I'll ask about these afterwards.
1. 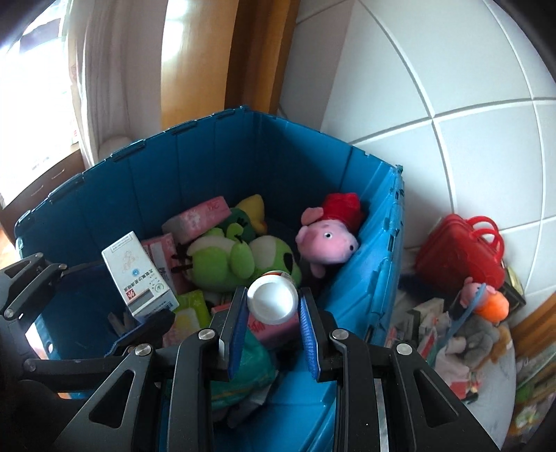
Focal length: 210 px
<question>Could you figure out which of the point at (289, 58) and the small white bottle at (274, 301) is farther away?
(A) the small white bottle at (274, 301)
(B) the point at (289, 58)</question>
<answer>B</answer>
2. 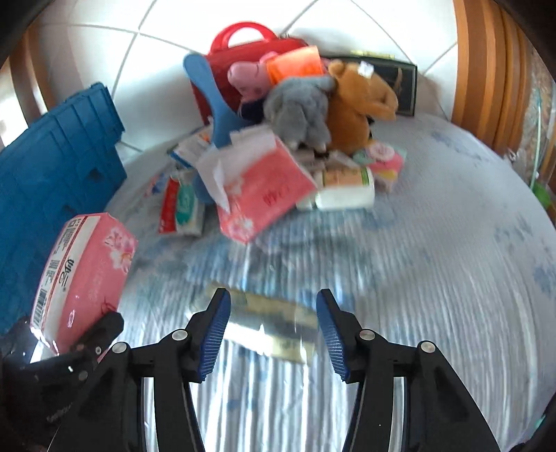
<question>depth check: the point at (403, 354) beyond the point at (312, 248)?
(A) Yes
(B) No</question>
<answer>B</answer>
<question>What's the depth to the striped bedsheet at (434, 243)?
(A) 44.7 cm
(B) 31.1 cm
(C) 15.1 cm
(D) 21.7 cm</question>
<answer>D</answer>
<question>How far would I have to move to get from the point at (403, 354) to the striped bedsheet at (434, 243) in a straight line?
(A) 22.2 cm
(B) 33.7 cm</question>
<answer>A</answer>
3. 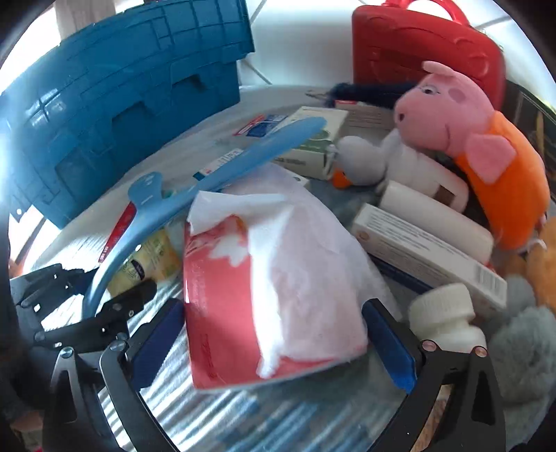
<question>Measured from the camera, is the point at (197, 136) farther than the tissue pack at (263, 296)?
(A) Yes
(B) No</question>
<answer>A</answer>
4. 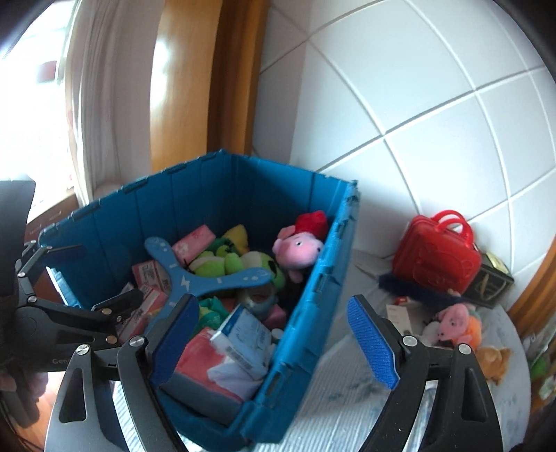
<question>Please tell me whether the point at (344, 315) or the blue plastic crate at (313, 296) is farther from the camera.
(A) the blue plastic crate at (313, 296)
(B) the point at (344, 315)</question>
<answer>B</answer>
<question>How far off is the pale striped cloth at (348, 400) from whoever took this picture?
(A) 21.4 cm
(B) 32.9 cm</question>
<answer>B</answer>
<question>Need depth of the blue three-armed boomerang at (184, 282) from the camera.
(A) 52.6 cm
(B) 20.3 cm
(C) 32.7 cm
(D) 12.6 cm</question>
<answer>C</answer>
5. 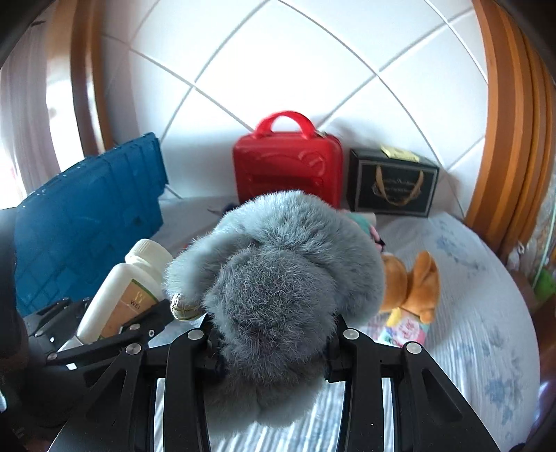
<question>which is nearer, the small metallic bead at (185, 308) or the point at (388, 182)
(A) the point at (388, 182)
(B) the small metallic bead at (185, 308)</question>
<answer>B</answer>
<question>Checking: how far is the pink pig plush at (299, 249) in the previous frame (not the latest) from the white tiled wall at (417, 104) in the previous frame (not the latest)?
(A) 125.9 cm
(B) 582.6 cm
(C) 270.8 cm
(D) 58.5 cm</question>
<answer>D</answer>
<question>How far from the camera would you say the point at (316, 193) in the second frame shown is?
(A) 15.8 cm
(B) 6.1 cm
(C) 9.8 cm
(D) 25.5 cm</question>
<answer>D</answer>
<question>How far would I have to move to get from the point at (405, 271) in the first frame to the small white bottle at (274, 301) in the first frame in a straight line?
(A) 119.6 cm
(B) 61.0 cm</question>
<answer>B</answer>
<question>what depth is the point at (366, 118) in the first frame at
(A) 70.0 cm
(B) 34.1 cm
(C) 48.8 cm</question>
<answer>C</answer>
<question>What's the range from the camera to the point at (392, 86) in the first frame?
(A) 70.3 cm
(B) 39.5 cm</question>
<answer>B</answer>
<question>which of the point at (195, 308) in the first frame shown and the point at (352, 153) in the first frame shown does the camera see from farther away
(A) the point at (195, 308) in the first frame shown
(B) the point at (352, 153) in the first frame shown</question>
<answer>B</answer>
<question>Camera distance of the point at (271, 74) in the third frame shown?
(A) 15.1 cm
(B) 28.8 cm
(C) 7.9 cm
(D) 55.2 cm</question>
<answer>D</answer>
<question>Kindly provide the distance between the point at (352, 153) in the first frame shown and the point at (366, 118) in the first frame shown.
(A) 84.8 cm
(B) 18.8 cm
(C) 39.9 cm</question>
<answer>B</answer>
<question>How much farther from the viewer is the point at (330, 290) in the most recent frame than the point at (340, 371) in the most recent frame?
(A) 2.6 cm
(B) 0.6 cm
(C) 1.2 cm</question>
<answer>A</answer>
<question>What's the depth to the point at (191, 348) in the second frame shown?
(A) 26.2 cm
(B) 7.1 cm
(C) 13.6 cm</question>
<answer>B</answer>
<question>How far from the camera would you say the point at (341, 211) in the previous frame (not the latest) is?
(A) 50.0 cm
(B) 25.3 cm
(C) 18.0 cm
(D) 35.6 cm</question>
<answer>D</answer>
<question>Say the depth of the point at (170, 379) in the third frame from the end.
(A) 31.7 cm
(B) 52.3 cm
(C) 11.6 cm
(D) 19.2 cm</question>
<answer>C</answer>
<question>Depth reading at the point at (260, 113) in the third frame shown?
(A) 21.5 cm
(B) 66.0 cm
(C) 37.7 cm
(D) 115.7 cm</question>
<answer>C</answer>
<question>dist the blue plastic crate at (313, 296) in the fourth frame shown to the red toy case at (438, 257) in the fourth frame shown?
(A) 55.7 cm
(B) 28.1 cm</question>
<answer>A</answer>
